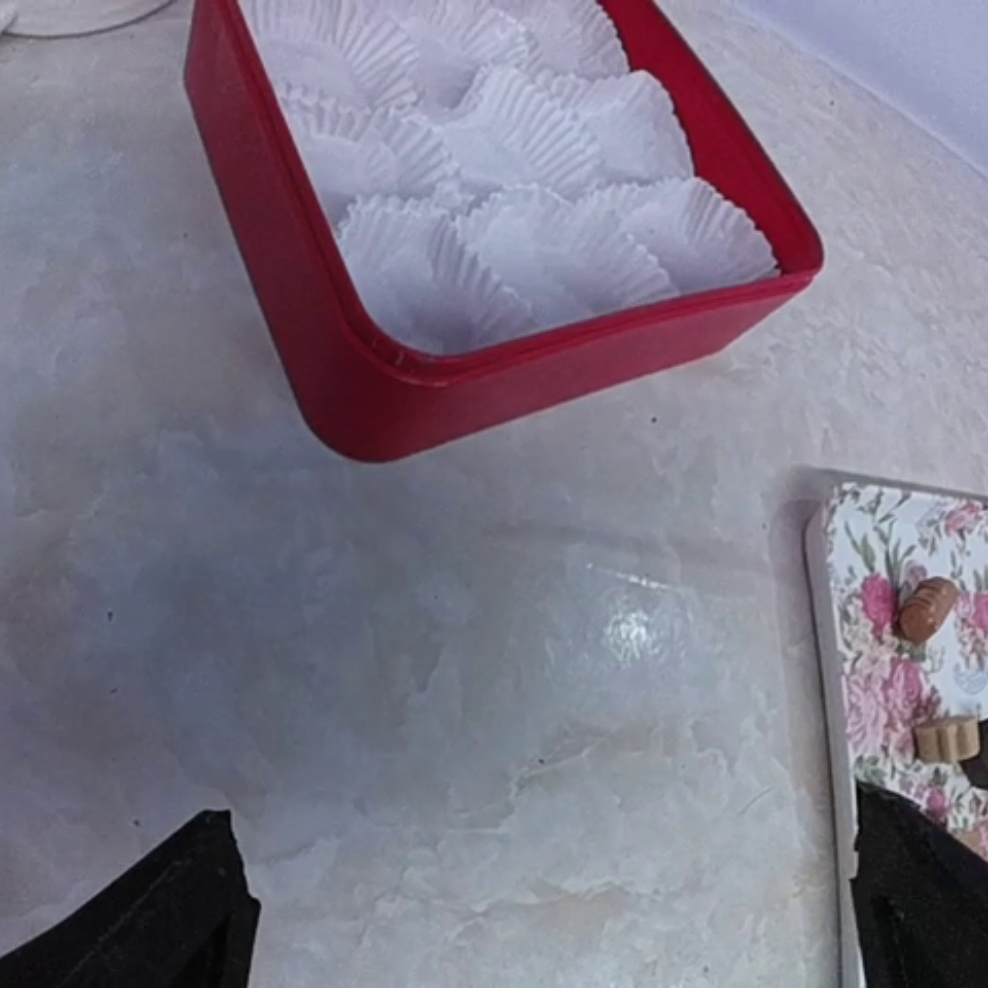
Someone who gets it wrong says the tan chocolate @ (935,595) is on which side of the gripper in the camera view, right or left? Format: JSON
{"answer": "left"}
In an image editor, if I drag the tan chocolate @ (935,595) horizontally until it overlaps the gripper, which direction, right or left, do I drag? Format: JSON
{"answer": "left"}
